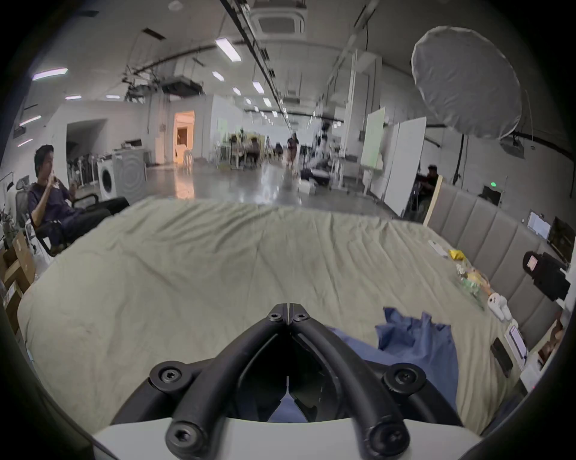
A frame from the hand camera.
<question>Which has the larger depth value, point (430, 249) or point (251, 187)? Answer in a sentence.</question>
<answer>Point (251, 187) is the more distant one.</answer>
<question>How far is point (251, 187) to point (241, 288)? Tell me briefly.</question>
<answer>About 2457 mm.</answer>
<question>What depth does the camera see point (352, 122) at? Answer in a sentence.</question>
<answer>I'd say 4303 mm.</answer>
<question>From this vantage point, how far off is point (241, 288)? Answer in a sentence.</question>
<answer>It's 350 mm away.</answer>
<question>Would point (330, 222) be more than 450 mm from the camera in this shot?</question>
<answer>yes</answer>
